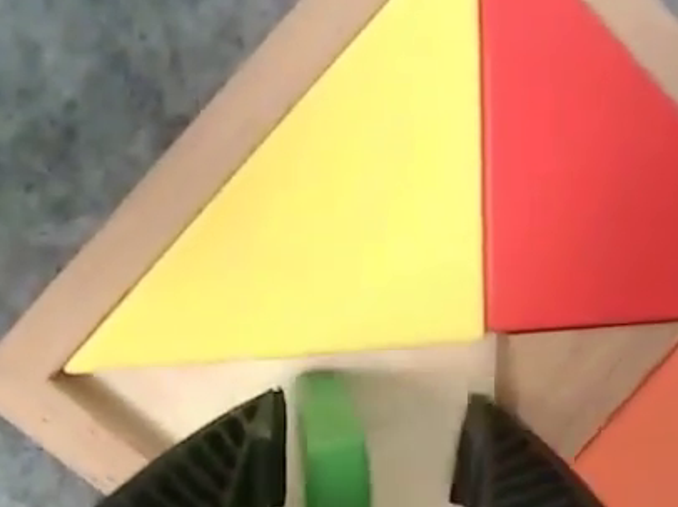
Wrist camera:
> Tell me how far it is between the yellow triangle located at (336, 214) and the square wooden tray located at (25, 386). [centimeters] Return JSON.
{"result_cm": 5.6}
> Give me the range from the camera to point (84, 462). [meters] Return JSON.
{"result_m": 0.123}
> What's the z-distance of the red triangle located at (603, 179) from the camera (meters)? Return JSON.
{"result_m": 0.125}
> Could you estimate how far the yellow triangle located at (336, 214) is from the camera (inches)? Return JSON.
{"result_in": 4.8}
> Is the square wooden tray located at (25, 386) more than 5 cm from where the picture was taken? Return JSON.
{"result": true}
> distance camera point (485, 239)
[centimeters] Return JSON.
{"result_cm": 12.4}
